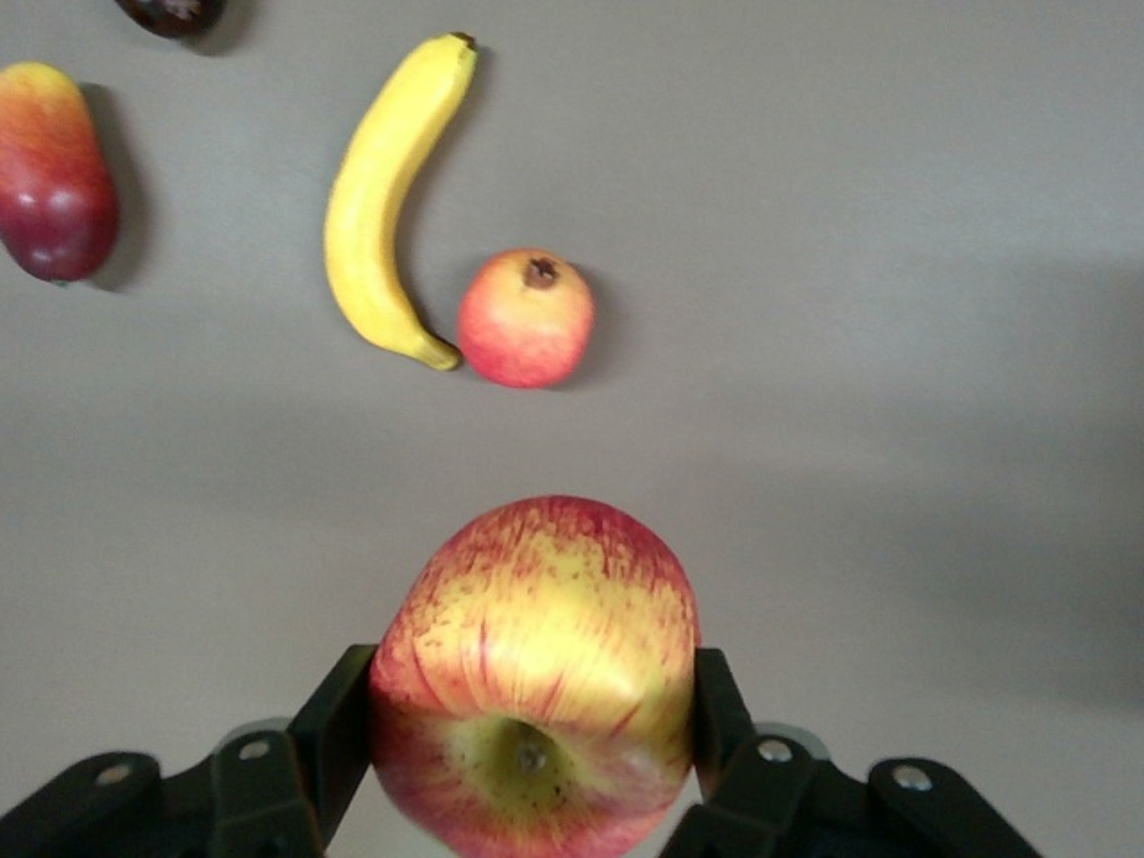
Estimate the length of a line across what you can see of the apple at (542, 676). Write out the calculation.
Real size ≈ 6.4 cm
Edge pixels: (370, 676), (692, 676)
Apparent size = 692 − 370 = 322 px
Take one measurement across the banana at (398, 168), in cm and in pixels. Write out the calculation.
Real size ≈ 16.2 cm
Edge pixels: (389, 348), (404, 59)
Apparent size = √((404 − 389)² + (348 − 59)²) = 289 px
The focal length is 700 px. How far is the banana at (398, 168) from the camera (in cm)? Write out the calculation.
Depth = focal length × real size / apparent size = 700 × 16.2 / 289 = 39.2 cm
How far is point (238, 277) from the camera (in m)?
0.443
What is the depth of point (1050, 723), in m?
0.472
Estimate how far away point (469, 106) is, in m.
0.415
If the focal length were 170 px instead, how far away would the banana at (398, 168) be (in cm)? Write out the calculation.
Depth = focal length × real size / apparent size = 170 × 16.2 / 289 = 9.5 cm
